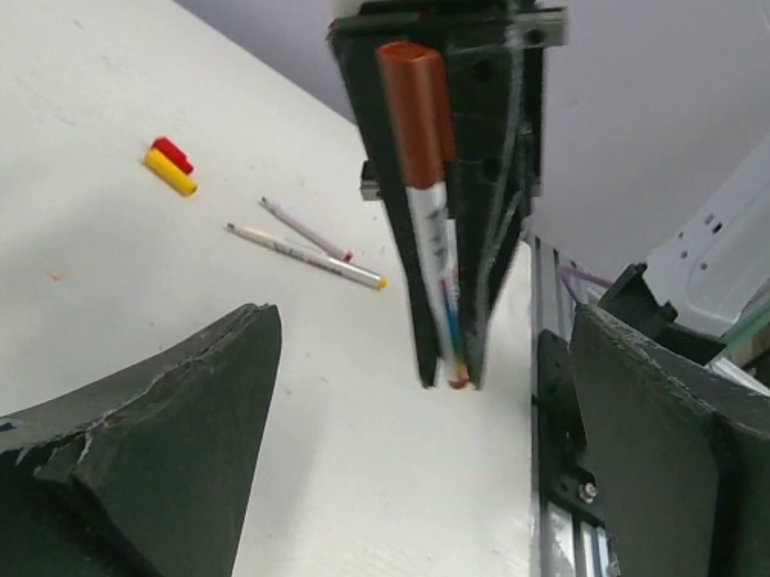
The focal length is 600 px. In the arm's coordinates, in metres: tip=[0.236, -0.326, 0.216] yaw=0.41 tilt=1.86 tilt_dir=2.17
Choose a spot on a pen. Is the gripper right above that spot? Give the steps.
Pen: at (413, 70)
Spot straight below the gripper: below the picture
Gap right in the picture ≈ -0.029 m
Gap up in the picture ≈ 0.037 m
Picture right, in the arm's axes = (cos(yaw), sin(yaw)) = (cos(0.41), sin(0.41)) = (0.917, 0.399)
Picture up, in the arm's axes = (-sin(yaw), cos(yaw)) = (-0.399, 0.917)
Move = gap right × picture right + gap up × picture up = -0.029 × (0.917, 0.399) + 0.037 × (-0.399, 0.917) = (-0.041, 0.022) m
Target = tip + move = (0.236, -0.326) + (-0.041, 0.022) = (0.195, -0.304) m
Distance to move = √((-0.041)² + 0.022²) = 0.047 m
Lined up (within 0.02 m)? 0.047 ≥ 0.02, so no
